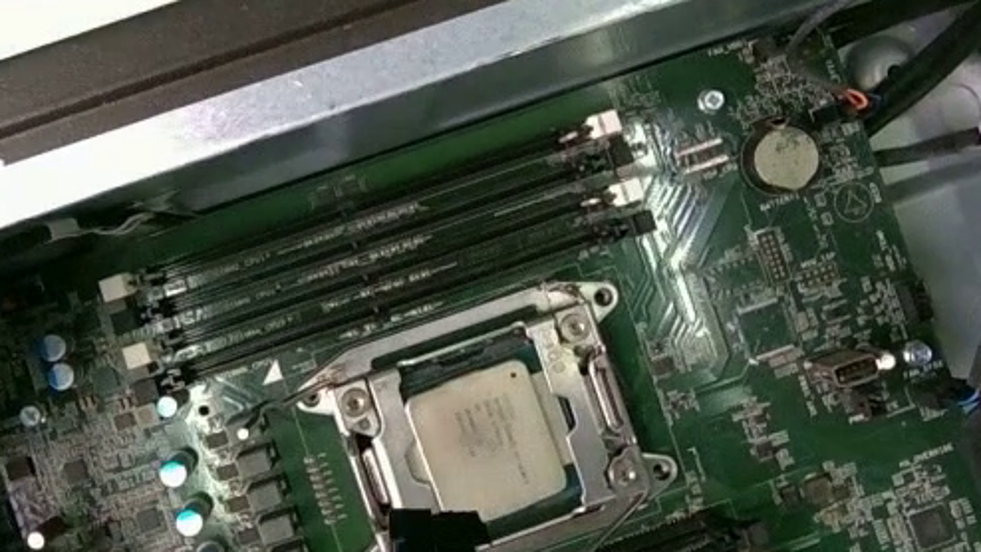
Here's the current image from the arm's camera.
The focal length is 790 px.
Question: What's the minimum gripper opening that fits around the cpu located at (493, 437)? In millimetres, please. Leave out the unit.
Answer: 39

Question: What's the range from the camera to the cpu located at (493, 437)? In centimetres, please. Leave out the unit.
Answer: 23.1

